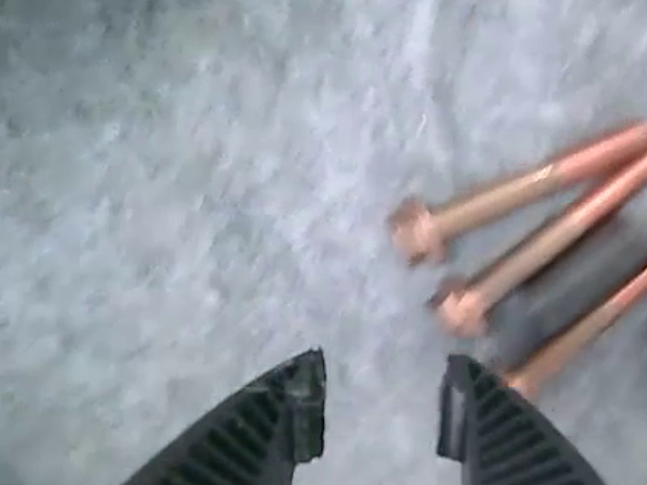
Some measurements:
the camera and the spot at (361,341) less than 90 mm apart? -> Nope
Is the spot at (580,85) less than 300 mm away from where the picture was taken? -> Yep
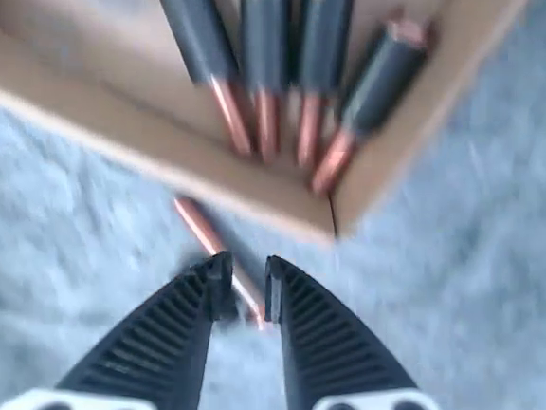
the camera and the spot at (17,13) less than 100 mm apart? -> Nope
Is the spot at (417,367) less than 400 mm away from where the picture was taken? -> Yep
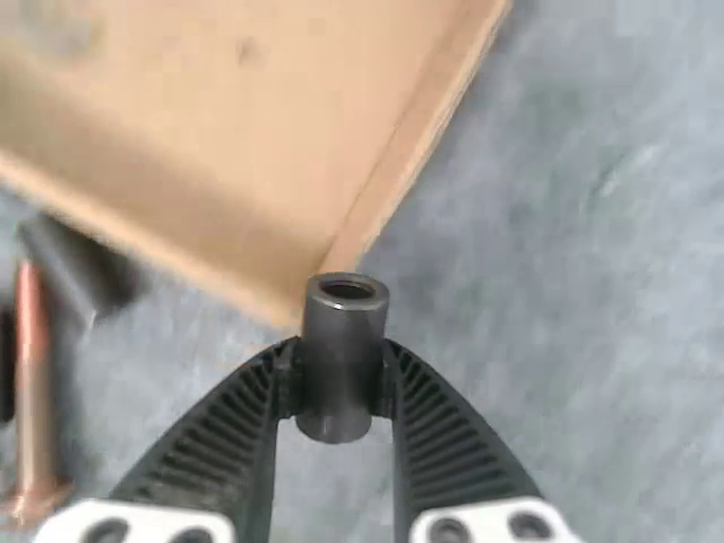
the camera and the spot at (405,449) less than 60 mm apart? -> Nope
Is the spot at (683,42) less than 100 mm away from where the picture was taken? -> Nope
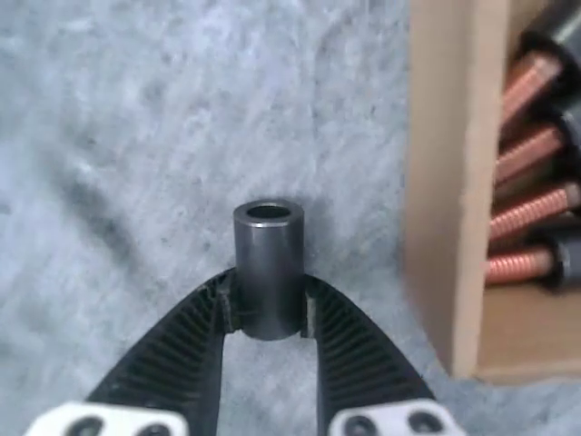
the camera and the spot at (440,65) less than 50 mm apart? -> Nope
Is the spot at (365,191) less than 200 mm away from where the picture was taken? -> Yep
